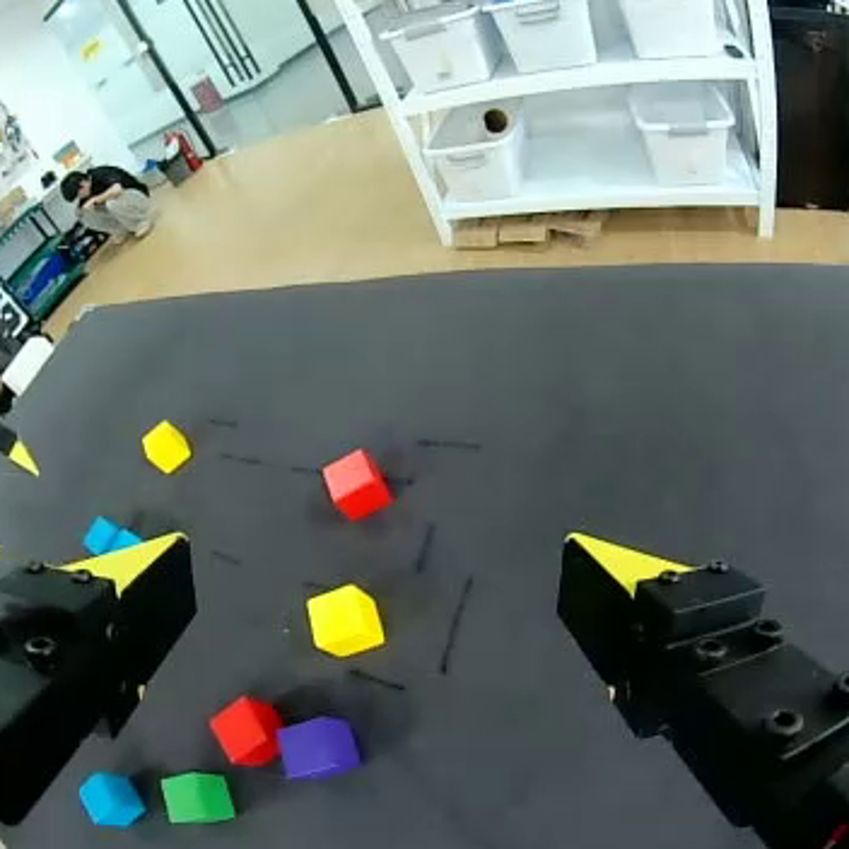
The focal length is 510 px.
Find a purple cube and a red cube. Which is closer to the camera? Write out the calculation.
Purple cube: at (321, 744), depth ≈ 20.3 cm
Red cube: at (355, 483), depth ≈ 31.2 cm
Depths: 20.3 < 31.2
Closer: purple cube
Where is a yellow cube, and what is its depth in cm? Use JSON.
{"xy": [343, 616], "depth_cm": 25.1}
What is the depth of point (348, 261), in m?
2.03
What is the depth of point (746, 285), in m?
0.32
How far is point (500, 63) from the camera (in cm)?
132.1
